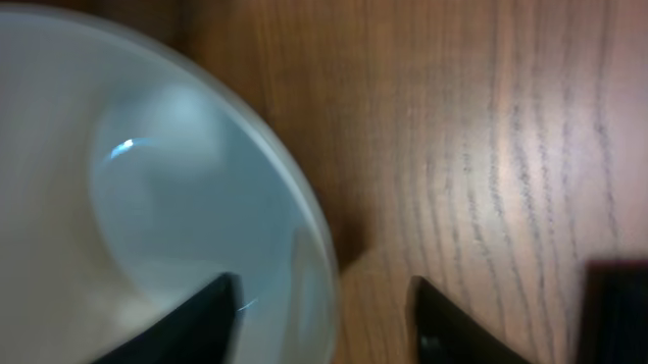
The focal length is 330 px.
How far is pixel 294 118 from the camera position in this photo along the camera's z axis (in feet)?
0.344

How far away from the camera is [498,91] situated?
0.100m

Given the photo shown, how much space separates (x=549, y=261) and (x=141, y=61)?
14.7 cm

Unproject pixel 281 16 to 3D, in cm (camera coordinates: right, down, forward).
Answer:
(-1.3, -4.8, 9.6)

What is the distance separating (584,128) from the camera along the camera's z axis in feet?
0.336

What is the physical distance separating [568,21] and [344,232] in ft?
0.301

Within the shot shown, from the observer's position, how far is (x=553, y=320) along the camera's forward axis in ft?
0.401

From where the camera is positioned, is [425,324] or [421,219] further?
[421,219]

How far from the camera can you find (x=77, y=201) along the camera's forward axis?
10.8cm

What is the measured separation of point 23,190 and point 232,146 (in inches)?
2.65

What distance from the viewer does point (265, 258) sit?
0.373 ft

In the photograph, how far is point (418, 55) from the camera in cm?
9.8

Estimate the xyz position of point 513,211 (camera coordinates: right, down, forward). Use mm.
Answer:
(63, 10, 111)

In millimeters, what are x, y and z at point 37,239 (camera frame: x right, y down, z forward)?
(-94, 19, 107)

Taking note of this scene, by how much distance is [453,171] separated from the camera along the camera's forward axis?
4.24 inches

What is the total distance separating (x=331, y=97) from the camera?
0.336 ft

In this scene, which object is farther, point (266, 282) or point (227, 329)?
point (266, 282)

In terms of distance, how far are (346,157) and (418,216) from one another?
0.032 m

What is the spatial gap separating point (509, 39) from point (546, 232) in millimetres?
65
